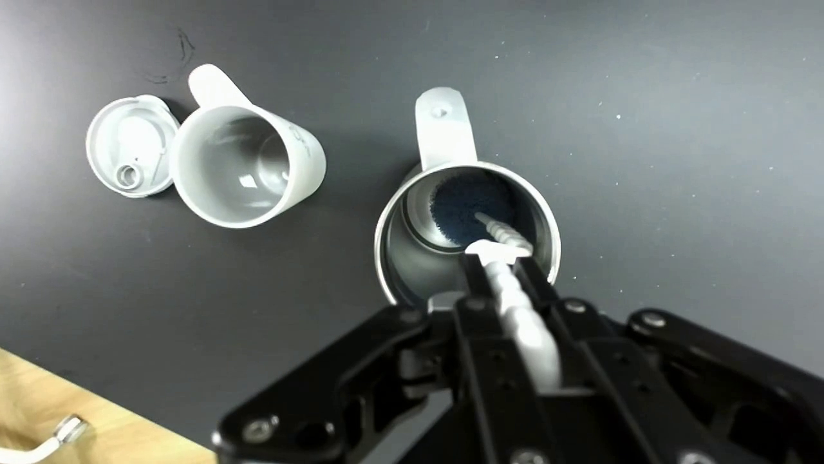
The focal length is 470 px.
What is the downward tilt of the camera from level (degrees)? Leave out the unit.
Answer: 80
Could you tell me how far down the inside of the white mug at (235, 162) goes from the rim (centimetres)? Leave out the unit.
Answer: 12
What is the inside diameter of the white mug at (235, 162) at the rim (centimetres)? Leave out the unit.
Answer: 8
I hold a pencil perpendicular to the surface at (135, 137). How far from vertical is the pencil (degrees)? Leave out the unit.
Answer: 2
